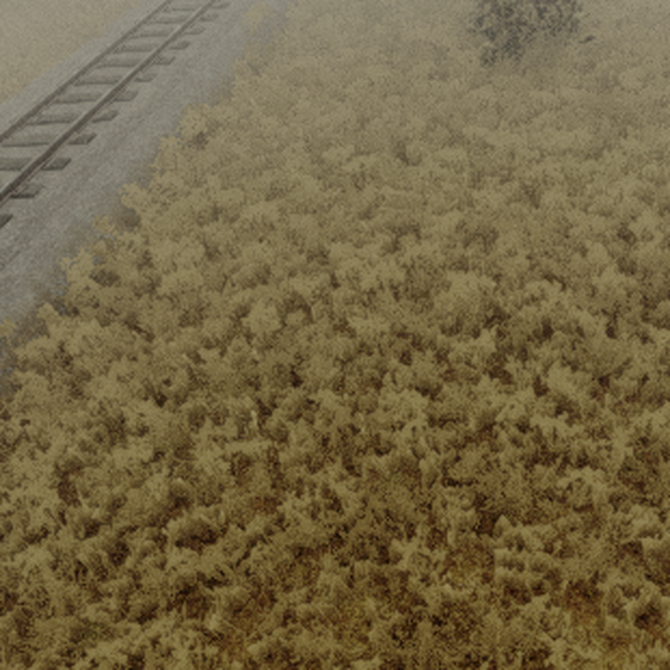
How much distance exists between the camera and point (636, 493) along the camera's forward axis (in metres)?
7.03

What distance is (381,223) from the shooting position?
38.1 ft

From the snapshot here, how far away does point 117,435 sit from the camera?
9.36m

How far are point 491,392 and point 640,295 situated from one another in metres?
2.71

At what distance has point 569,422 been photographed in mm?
8115

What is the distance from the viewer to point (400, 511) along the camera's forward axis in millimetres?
7250

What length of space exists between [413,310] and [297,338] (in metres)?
1.76

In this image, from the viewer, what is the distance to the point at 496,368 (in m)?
9.03

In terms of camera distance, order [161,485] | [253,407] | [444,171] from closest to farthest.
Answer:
[161,485], [253,407], [444,171]

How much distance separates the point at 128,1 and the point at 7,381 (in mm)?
16893

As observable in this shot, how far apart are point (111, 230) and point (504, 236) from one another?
22.6ft

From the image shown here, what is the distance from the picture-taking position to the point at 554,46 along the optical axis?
15408 millimetres

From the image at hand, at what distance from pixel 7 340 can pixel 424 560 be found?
7171 mm

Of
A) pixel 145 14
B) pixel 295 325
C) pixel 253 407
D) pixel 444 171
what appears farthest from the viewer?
pixel 145 14

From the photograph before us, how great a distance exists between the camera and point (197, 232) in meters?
12.5

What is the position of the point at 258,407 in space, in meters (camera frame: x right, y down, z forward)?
(-0.94, 0.95, 9.11)

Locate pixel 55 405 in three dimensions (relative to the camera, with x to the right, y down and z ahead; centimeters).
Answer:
(-365, 95, 966)

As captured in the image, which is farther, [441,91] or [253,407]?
[441,91]

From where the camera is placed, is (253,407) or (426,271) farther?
(426,271)

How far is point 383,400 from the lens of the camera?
8607 mm

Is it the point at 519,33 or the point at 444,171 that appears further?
the point at 519,33

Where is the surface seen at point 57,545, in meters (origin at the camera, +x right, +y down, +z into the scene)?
(-2.99, 2.33, 7.92)

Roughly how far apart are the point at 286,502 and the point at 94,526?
2327mm
